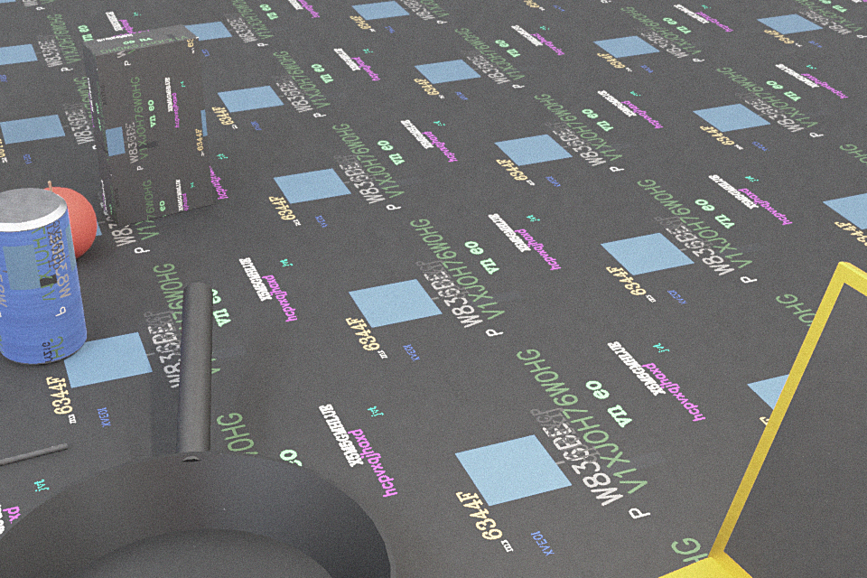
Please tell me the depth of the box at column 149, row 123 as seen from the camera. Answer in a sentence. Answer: Along the camera's viewing axis, the box at column 149, row 123 is 1171 mm out.
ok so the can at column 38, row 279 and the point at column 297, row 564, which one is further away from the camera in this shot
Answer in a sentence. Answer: Of the can at column 38, row 279 and the point at column 297, row 564, the camera is farther from the can at column 38, row 279.
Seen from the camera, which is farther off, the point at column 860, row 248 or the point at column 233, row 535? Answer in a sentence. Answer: Of the pair the point at column 860, row 248 and the point at column 233, row 535, the one farther out is the point at column 860, row 248.
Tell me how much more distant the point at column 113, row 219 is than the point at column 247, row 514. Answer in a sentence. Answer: The range offset of the point at column 113, row 219 beyond the point at column 247, row 514 is 372 mm.
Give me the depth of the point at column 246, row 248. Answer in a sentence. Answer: In this image, the depth of the point at column 246, row 248 is roughly 1168 mm.
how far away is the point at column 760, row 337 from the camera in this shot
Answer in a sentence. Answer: Measured from the camera, the point at column 760, row 337 is 1045 mm away.
